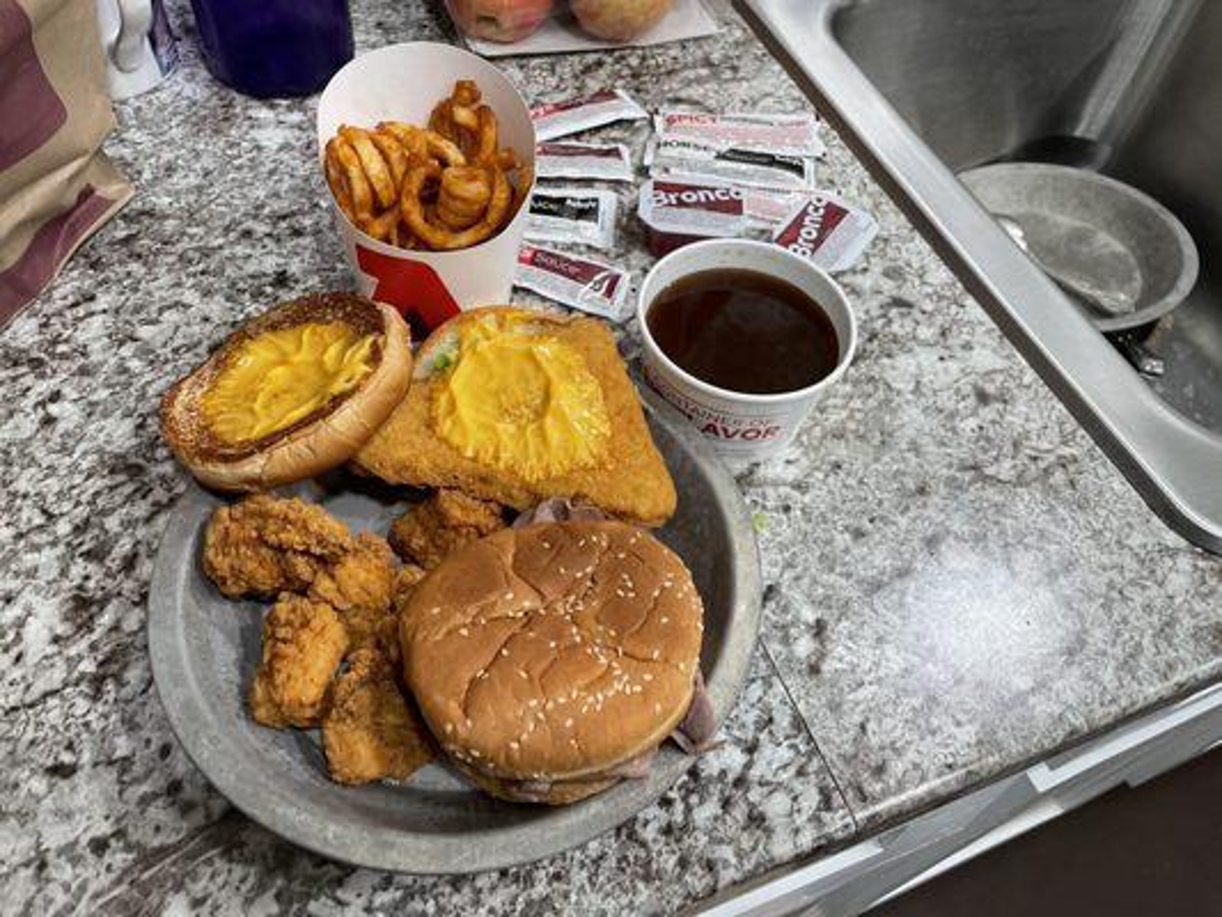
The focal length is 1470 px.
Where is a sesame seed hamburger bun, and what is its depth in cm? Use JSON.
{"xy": [553, 656], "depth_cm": 48.6}
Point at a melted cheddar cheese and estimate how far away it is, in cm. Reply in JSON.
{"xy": [521, 404], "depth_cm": 56.3}
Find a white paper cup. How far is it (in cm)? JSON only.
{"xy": [413, 104], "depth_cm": 64.3}
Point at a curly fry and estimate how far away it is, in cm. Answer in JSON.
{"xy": [448, 234], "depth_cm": 60.0}
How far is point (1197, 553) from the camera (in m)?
0.60
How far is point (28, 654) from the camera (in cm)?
53.9
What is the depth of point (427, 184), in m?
0.61
